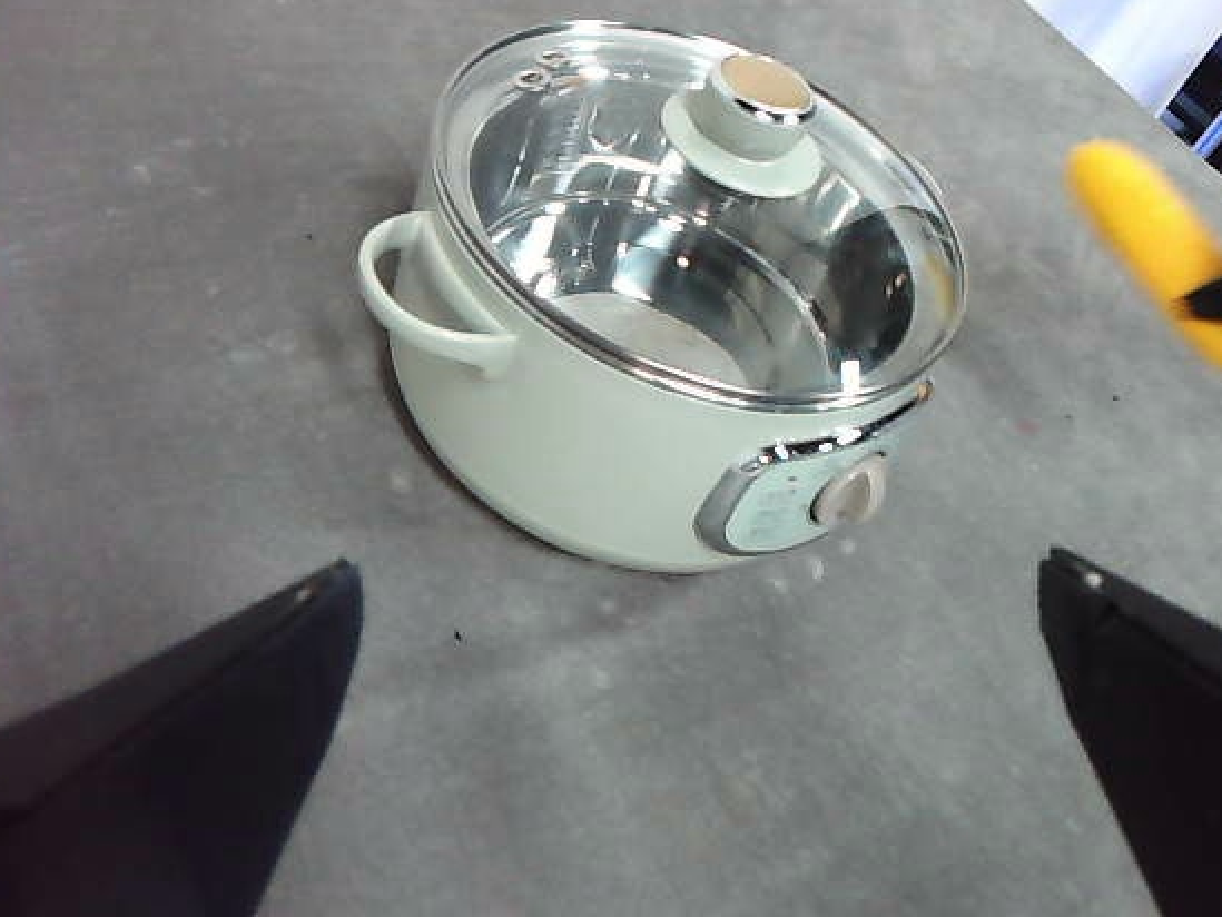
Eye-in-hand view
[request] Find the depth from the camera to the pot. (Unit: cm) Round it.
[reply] 55 centimeters
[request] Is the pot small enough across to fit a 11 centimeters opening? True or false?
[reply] false
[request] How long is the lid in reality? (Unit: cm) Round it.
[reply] 23 centimeters
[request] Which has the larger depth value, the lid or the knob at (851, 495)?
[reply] the lid
